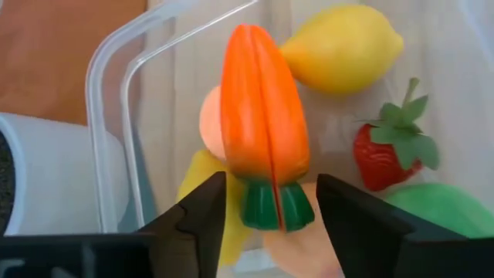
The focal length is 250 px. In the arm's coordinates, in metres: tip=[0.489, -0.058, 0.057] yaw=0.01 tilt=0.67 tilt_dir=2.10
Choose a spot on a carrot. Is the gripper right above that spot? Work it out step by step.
Carrot: pixel (262, 135)
Going straight down, the gripper lands at: (269, 184)
Gap right in the picture ≈ 0.001 m
Gap up in the picture ≈ 0.019 m
Picture right, in the arm's axes = (cos(yaw), sin(yaw)) = (cos(0.01), sin(0.01)) = (1.000, 0.010)
Picture up, in the arm's axes = (-sin(yaw), cos(yaw)) = (-0.010, 1.000)
Move = gap right × picture right + gap up × picture up = 0.001 × (1.000, 0.010) + 0.019 × (-0.010, 1.000) = (0.001, 0.019) m
Target = tip + move = (0.489, -0.058) + (0.001, 0.019) = (0.490, -0.039) m
Length of the move = √(0.001² + 0.019²) = 0.019 m
Lined up (within 0.02 m)? 0.019 < 0.02, so yes
